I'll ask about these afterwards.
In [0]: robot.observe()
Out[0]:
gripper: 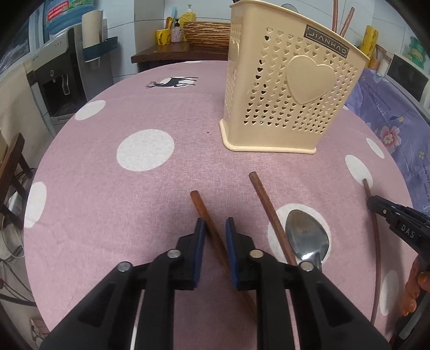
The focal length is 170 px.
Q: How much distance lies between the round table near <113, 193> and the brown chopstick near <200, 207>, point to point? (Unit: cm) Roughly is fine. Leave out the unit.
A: 9
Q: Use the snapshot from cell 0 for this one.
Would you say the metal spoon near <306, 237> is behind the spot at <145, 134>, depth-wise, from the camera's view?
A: Nope.
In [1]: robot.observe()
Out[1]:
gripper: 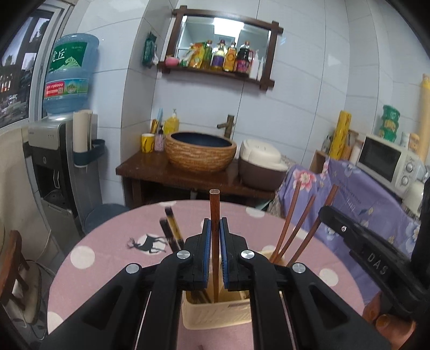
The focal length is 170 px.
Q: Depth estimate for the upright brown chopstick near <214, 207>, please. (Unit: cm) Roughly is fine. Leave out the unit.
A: 11
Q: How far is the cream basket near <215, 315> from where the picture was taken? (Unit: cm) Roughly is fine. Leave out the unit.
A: 16
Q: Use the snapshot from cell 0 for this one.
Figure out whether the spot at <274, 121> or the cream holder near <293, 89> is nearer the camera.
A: cream holder near <293, 89>
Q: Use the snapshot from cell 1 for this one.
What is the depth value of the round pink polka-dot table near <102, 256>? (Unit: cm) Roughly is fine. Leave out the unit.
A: 29
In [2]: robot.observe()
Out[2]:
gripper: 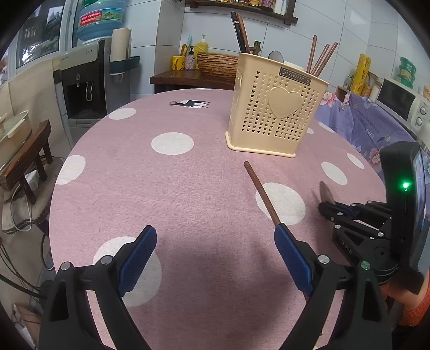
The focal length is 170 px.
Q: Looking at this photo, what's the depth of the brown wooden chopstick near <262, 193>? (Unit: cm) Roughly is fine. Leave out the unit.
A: 20
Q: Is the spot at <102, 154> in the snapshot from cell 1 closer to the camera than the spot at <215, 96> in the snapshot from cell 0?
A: Nope.
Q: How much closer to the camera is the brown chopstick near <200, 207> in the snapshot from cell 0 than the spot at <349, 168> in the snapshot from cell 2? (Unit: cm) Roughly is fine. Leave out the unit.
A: 17
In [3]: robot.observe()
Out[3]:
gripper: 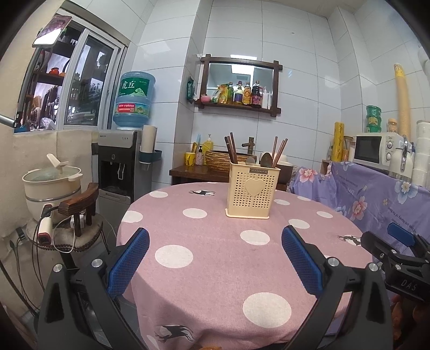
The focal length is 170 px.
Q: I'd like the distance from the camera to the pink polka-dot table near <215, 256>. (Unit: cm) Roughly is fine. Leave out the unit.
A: 29
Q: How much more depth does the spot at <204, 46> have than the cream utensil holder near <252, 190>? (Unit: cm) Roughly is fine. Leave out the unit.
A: 82
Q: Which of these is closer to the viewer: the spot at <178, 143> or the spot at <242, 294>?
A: spot at <242, 294>
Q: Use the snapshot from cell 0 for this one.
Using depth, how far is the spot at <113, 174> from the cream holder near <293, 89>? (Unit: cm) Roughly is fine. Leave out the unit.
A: 20
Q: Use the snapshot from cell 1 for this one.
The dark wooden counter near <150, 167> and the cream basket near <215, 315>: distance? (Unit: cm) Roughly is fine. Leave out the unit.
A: 73
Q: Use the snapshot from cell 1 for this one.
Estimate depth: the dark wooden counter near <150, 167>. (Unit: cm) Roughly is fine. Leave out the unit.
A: 78
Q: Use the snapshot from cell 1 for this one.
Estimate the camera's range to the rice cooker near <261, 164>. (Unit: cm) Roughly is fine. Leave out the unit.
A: 67
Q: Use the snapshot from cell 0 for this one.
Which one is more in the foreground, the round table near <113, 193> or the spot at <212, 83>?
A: round table near <113, 193>
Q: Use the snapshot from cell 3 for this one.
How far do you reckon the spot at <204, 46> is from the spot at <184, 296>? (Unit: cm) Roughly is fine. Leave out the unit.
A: 188
